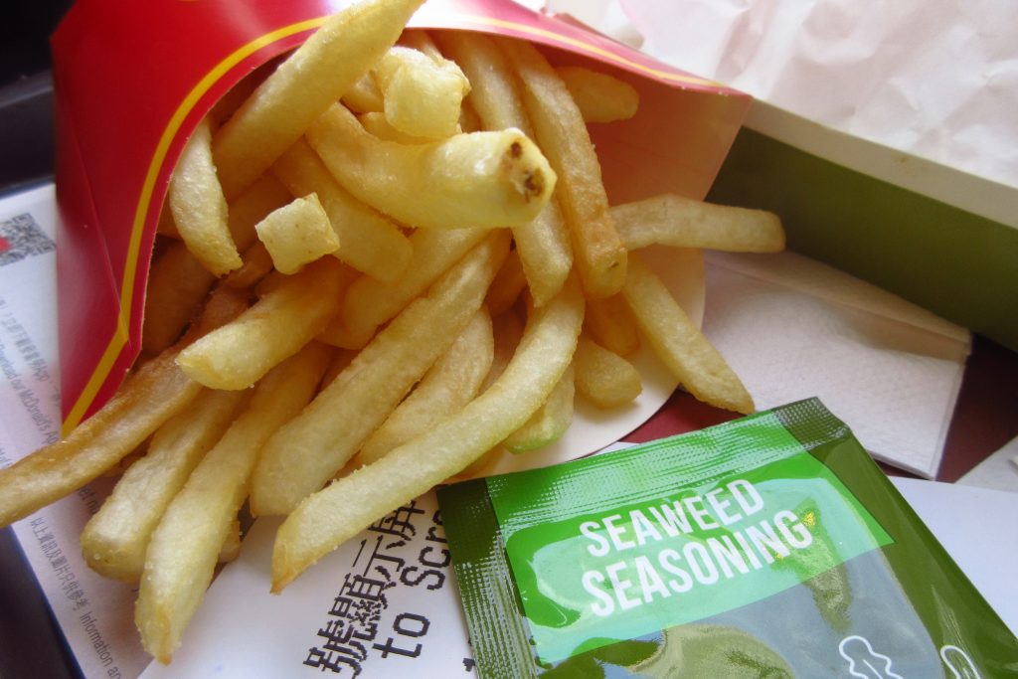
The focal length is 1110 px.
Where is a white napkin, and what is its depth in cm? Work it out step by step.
Location: (838, 350)
Edges: (708, 274), (951, 414)
Apparent size = √((951 - 708)² + (414 - 274)²) = 280 px
Real size ≈ 7.1 cm
Depth = focal length × real size / apparent size = 1110 × 7.1 / 280 = 28.1 cm
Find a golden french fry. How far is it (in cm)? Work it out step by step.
Location: (433, 446)
Edges: (271, 575), (581, 324)
Apparent size = √((581 - 271)² + (575 - 324)²) = 399 px
Real size ≈ 7.5 cm
Depth = focal length × real size / apparent size = 1110 × 7.5 / 399 = 20.9 cm
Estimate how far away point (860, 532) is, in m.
0.219
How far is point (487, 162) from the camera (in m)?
0.190
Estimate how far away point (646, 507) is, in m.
0.228
